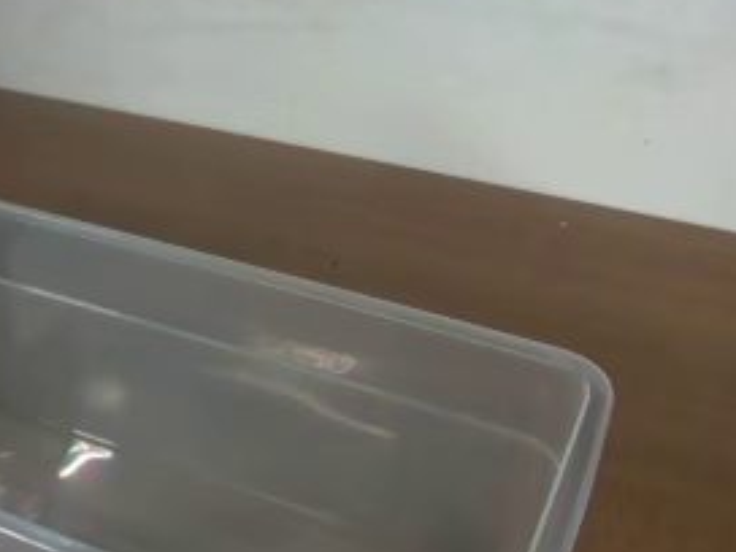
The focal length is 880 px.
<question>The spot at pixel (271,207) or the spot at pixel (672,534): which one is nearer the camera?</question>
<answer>spot at pixel (672,534)</answer>
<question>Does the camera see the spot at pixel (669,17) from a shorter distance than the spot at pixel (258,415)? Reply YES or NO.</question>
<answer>NO</answer>
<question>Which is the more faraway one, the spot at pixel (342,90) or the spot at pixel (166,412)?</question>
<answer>spot at pixel (342,90)</answer>
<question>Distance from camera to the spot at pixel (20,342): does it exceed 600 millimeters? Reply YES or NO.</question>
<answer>NO</answer>
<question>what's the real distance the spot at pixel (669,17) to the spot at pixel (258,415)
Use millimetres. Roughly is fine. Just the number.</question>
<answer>388</answer>
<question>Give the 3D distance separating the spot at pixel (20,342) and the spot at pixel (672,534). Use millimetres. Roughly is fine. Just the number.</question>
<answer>275</answer>
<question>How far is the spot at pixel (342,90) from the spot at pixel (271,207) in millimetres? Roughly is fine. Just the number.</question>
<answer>125</answer>
